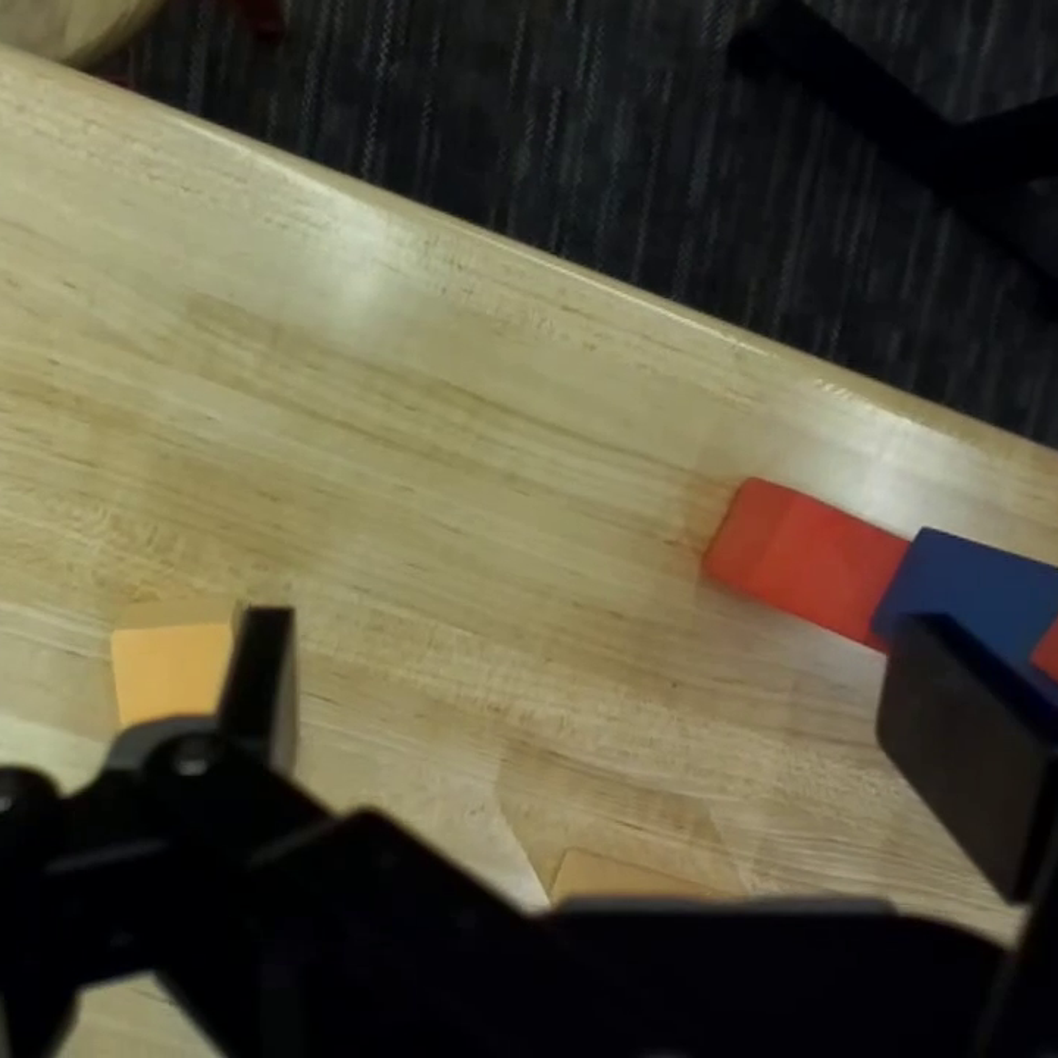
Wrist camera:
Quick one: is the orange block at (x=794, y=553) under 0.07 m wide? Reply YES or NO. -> YES
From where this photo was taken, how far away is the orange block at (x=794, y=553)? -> The orange block at (x=794, y=553) sits about 0.346 m away.
